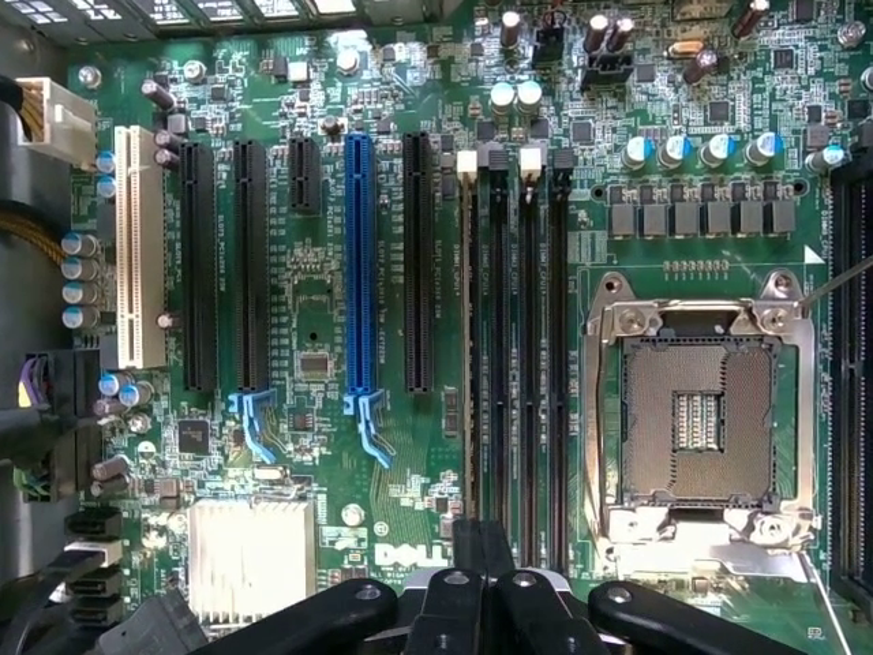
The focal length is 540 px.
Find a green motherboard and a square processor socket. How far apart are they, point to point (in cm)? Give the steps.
Green motherboard: pixel (562, 265), depth ≈ 18.6 cm
Square processor socket: pixel (699, 396), depth ≈ 18.4 cm
Gap across the image ≈ 6.5 cm
Depth gap = 18.6 - 18.4 = 0.2 cm
Straight-line distance = √(gap across the image² + depth gap²) = √(6.5² + 0.2²) = 6.5 cm
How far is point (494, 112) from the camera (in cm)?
19.0
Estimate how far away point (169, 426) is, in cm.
20.4
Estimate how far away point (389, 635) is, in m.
0.09
